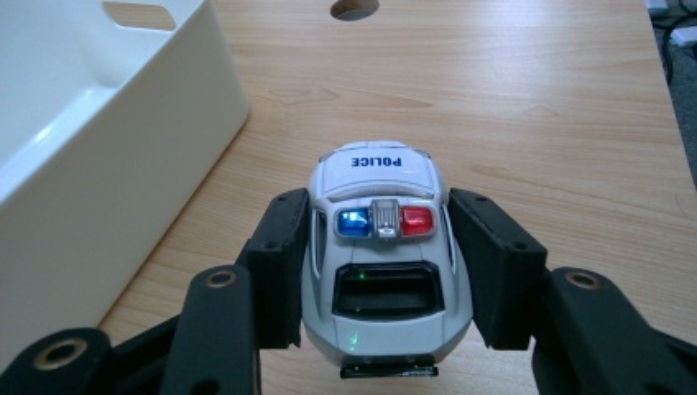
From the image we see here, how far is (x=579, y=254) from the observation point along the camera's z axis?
18.3 centimetres

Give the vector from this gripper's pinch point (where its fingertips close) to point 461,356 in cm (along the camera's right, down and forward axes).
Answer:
(4.3, 6.7, 5.1)

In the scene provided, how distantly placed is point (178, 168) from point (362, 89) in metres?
0.148

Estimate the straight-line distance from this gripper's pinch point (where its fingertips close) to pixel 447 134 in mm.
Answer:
152

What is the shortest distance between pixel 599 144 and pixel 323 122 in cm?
18.2

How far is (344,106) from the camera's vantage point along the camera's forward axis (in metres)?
0.274

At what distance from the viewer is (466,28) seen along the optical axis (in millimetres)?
310

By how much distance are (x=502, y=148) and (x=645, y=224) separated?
0.085m

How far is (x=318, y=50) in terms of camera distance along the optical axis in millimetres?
323

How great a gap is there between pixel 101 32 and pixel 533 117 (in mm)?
345

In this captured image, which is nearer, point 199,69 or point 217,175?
point 199,69

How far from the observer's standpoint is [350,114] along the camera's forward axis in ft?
0.878

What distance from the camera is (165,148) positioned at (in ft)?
0.661

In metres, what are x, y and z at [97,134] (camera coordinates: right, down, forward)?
(-0.111, -0.028, 0.158)

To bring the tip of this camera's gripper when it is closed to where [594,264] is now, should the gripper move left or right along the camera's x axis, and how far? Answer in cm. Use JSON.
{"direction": "right", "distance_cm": 11.6}

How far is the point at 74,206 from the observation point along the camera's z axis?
0.159 meters

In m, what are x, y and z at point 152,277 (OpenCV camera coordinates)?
(-0.116, 0.048, 0.212)

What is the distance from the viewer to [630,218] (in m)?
0.190

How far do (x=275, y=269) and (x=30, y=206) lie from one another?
0.133 metres

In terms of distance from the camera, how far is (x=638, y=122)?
0.225 meters

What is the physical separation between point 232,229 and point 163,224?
4.2cm

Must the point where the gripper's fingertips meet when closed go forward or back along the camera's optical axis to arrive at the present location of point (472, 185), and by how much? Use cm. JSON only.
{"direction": "forward", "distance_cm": 10.4}

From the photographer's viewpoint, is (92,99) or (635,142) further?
(92,99)

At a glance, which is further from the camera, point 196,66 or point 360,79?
point 360,79

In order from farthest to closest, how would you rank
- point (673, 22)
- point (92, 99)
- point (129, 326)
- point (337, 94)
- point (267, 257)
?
point (673, 22)
point (92, 99)
point (337, 94)
point (129, 326)
point (267, 257)

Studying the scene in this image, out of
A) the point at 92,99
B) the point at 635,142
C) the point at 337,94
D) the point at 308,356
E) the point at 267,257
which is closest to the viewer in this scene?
the point at 267,257

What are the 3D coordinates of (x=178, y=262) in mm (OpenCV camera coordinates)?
(-102, 40, 215)
